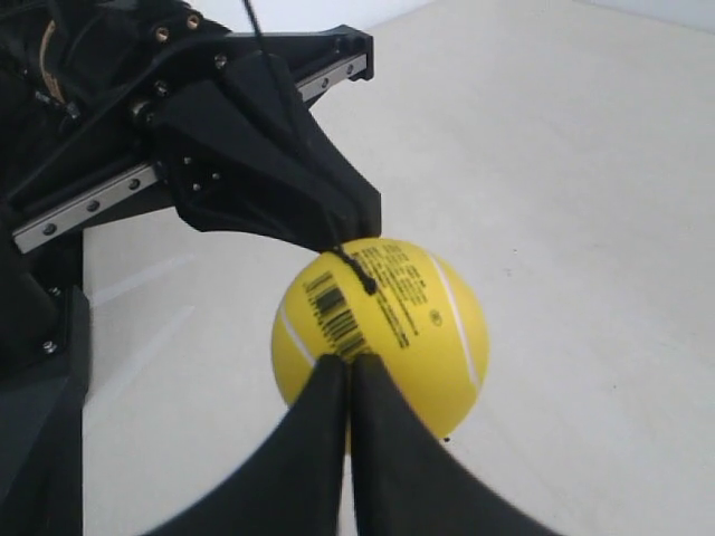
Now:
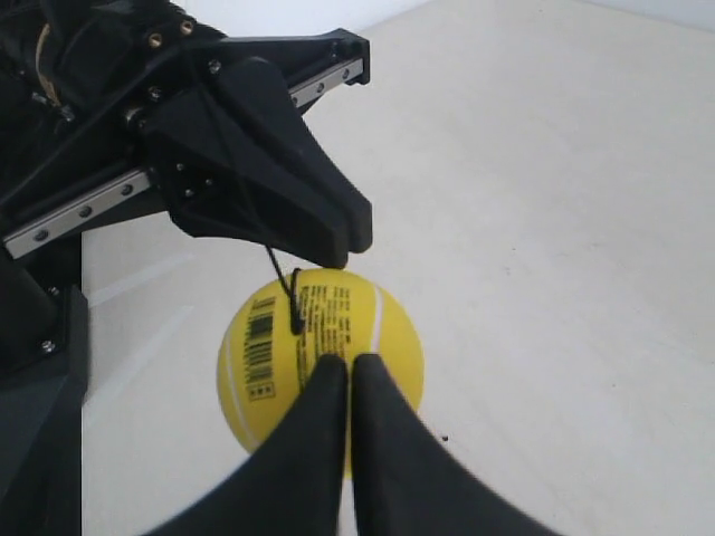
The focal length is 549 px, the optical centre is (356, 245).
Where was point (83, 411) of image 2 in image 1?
[83, 412]
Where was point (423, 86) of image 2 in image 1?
[425, 86]
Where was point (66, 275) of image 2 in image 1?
[67, 275]
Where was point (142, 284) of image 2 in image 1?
[143, 284]
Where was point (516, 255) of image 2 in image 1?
[518, 255]
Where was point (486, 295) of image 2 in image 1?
[487, 296]
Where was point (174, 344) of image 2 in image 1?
[175, 345]
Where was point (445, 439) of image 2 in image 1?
[446, 440]
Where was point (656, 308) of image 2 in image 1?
[658, 309]
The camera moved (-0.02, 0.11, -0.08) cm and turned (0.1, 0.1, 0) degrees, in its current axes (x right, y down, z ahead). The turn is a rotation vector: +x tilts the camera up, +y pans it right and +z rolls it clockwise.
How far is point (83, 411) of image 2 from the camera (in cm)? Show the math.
In image 1: (83, 412)
Lens distortion: small
Without the rotation = (83, 412) rotated by (-0.1, -0.1, 0) degrees = (82, 413)
Disparity in y = 413 - 411 = 2 px, too small to triangulate
Depth ≈ 40.2 cm
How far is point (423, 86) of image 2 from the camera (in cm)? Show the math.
In image 1: (425, 86)
Lens distortion: small
Without the rotation = (425, 86) rotated by (-0.1, -0.1, 0) degrees = (424, 87)
Disparity in x = 424 - 423 = 1 px, too small to triangulate
Depth ≈ 68.3 cm
